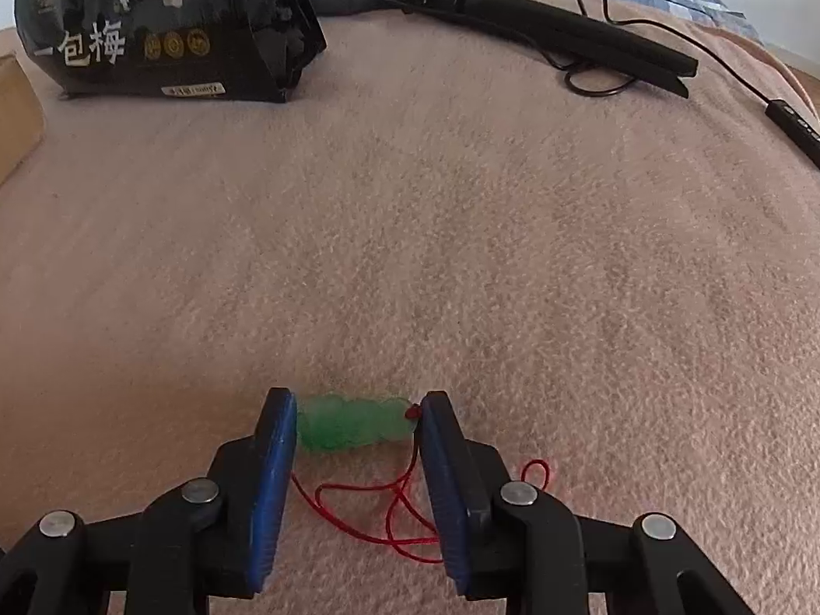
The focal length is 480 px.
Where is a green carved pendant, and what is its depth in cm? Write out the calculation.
Pixel: (353, 424)
Endpoints: (355, 397), (356, 449)
Span in the image = √((356 - 355)² + (449 - 397)²) = 52 px
Real span ≈ 1.5 cm
Distance = focal length × real span / span in the image = 480 × 1.5 / 52 = 13.8 cm
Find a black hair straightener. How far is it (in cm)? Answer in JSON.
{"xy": [572, 36], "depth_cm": 25.3}
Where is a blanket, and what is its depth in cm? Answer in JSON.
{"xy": [425, 242], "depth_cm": 17.4}
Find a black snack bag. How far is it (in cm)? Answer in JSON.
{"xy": [145, 17], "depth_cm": 23.8}
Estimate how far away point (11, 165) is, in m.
0.25
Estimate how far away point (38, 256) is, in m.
0.20
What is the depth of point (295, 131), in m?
0.23
